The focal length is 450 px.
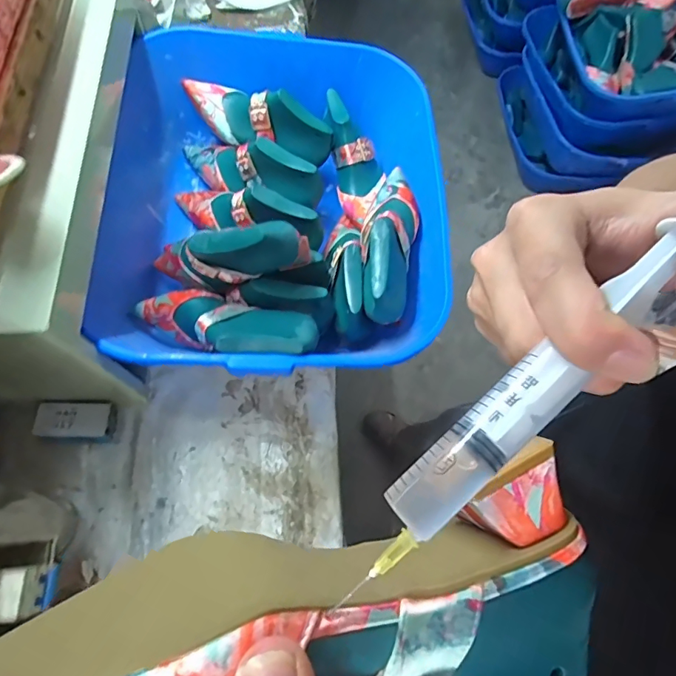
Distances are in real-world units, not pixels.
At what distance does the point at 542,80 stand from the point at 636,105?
1.038 feet

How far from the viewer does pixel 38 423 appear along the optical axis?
2.105ft

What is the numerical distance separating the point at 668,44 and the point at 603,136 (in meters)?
0.30

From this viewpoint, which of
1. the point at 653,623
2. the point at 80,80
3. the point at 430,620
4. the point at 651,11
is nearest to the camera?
the point at 430,620

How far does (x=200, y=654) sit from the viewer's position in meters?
0.13

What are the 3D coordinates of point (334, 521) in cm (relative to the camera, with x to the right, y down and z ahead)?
(-0.5, 26.5, 65.3)

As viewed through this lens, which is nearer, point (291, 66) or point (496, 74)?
point (291, 66)

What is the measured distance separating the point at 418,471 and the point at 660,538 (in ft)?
0.64

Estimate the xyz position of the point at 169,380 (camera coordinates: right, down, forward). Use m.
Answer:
(-0.263, 0.067, 0.704)

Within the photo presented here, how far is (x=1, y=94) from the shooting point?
1.569ft

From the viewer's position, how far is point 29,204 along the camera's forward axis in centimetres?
50.9

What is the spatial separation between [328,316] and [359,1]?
1445 mm

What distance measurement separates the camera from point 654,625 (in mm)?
245

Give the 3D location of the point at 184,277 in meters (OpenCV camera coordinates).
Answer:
(-0.236, -0.093, 0.694)

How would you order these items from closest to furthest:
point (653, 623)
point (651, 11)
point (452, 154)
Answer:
point (653, 623) → point (651, 11) → point (452, 154)

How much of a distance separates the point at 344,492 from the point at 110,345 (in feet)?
2.90

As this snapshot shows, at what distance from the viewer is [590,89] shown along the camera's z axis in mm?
1283

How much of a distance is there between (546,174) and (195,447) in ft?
4.89

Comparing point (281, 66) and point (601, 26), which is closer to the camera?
point (281, 66)

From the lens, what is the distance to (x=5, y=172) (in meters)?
0.42

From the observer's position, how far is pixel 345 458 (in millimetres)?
1296

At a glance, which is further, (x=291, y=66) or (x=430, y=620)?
(x=291, y=66)

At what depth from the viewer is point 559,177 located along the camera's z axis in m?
1.53
